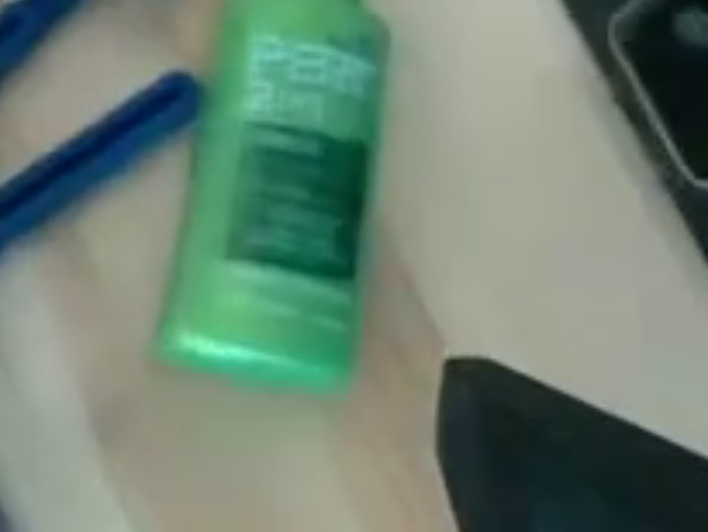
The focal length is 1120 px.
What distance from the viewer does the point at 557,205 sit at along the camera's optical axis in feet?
0.85

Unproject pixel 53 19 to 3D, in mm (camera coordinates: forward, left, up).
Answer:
(228, 64, 52)

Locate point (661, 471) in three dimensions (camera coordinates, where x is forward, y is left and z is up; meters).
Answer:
(0.086, -0.021, -0.014)

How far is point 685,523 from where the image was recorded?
0.08 m

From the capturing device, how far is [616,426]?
9.5 centimetres

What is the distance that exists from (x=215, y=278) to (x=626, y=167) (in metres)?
0.11

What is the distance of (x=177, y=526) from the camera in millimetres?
215

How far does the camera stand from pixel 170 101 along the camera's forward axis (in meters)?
0.23

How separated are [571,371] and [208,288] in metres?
0.08

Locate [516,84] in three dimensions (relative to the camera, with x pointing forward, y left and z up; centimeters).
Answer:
(26.4, -3.5, 4.1)

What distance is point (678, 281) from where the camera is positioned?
26.2cm

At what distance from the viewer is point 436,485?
0.765ft

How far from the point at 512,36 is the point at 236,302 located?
0.10 meters

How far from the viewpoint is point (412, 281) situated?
0.24 metres

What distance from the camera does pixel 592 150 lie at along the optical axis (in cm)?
26.5

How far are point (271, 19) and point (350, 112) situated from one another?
0.02m

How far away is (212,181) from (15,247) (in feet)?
0.14

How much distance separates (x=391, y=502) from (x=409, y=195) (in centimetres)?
6.5
